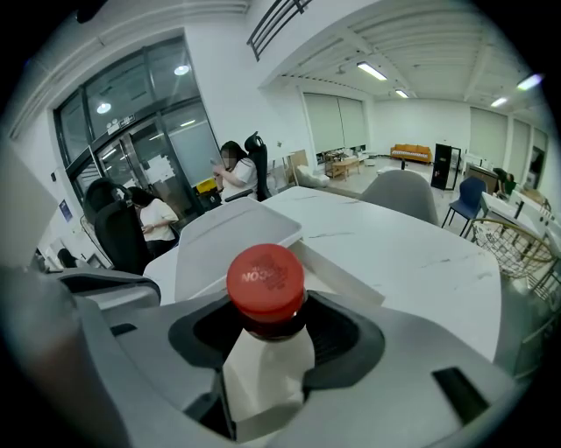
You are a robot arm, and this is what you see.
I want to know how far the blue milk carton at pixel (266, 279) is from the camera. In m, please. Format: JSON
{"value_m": null}
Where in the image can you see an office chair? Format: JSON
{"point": [256, 159]}
